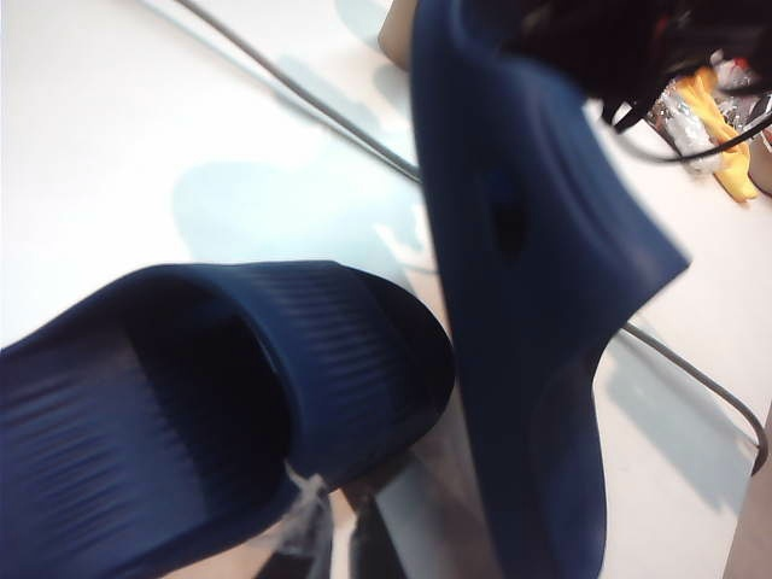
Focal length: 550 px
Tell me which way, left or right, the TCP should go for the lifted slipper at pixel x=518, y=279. right
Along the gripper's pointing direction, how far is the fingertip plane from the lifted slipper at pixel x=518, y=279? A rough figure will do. 11 centimetres
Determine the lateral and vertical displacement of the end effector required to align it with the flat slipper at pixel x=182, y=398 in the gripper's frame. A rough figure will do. left by 8 centimetres, down by 7 centimetres
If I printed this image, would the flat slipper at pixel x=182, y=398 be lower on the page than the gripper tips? no
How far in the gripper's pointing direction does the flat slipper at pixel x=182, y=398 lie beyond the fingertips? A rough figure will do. 11 centimetres
